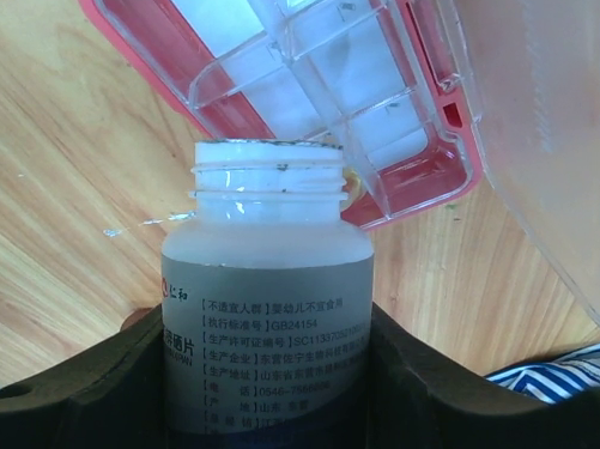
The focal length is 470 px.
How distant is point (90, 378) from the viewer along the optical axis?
0.264 feet

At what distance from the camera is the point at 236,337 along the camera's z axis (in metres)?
0.091

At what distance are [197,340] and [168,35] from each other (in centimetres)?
7.3

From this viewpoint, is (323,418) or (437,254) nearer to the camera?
(323,418)

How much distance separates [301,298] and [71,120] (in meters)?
0.098

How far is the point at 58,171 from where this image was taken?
157mm

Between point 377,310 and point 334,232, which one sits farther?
point 377,310

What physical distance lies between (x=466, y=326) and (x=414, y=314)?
0.039 m

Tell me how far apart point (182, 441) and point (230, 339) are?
2.9 centimetres

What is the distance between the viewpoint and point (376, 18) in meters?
0.119

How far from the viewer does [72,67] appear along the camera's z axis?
5.05 inches

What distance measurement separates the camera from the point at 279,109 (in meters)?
0.138

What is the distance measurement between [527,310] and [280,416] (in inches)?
8.42

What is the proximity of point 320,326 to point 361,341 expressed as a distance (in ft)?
0.050

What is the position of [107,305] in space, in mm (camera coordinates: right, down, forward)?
(-95, 40, 225)

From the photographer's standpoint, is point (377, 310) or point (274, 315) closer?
point (274, 315)

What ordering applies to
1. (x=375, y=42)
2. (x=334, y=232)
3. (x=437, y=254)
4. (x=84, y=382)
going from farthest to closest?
(x=437, y=254), (x=375, y=42), (x=334, y=232), (x=84, y=382)

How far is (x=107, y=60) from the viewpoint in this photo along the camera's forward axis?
0.420 ft

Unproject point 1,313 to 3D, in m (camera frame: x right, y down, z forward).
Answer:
(-0.147, 0.044, 0.224)

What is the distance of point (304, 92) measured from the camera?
134 millimetres

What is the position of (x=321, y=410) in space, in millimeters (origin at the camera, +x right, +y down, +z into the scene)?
(4, 39, 95)

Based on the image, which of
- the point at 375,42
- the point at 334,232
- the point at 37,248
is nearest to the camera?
the point at 334,232

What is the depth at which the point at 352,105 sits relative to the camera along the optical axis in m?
0.139
